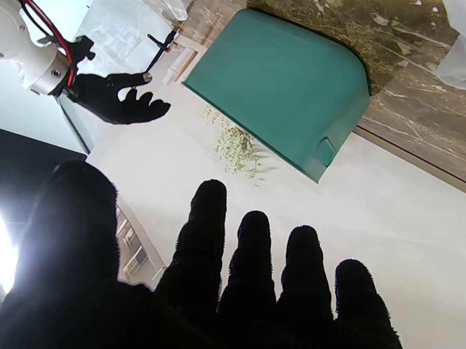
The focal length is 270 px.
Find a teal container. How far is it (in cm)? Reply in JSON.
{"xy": [277, 76], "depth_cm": 32.6}
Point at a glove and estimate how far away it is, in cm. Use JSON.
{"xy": [96, 89], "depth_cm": 44.6}
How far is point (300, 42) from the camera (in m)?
0.318
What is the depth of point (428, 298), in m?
0.476
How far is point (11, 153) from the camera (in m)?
3.072
